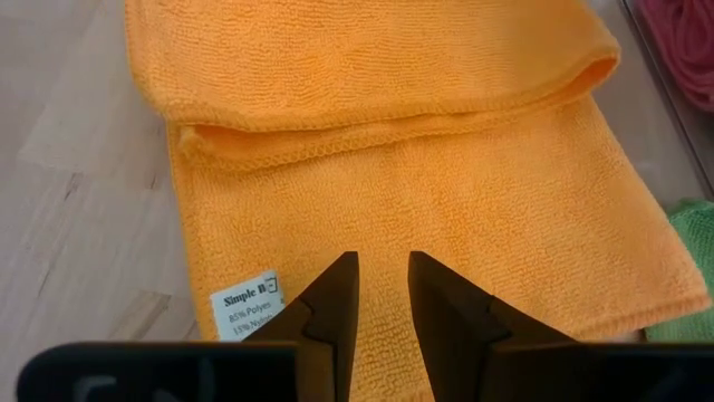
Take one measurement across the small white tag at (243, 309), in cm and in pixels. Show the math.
Physical size ≈ 2.2 cm
Edge pixels: (216, 321), (281, 293)
Size in the image = √((281 - 216)² + (321 - 293)²) = 71 px
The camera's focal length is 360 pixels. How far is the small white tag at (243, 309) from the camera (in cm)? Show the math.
Depth = focal length × physical size / size in the image = 360 × 2.2 / 71 = 11.2 cm
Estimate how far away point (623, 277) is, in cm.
14.1
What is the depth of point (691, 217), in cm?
17.1
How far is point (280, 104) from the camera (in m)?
0.12
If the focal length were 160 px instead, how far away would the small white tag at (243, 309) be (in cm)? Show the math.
Depth = focal length × physical size / size in the image = 160 × 2.2 / 71 = 5.0 cm
